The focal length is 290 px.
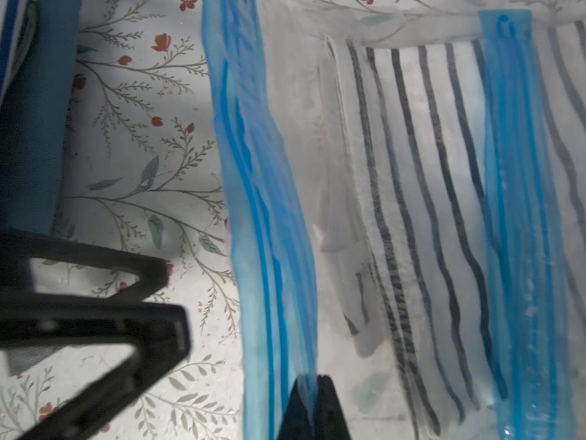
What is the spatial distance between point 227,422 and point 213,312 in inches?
2.43

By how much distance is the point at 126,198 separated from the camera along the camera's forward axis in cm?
22.1

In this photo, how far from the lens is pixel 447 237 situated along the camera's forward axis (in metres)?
0.149

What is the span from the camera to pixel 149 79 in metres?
0.242

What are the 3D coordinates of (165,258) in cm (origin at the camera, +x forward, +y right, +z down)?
(20.5, -8.6, 2.5)

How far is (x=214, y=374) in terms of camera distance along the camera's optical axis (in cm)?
18.2

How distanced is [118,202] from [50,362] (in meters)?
0.107

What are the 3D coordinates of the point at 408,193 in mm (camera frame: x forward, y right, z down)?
(157, 66, -14)

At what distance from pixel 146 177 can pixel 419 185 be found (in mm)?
190

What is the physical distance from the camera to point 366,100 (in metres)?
0.183

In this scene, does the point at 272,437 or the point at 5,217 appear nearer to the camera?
the point at 272,437

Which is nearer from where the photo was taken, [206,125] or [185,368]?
[185,368]

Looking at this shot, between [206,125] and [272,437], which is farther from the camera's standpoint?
[206,125]

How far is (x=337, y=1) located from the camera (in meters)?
0.231

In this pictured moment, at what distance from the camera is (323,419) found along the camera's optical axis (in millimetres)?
72

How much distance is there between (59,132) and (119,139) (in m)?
0.034

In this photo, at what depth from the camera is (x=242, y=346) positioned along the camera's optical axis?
18.3cm

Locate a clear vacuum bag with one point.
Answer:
(266, 156)
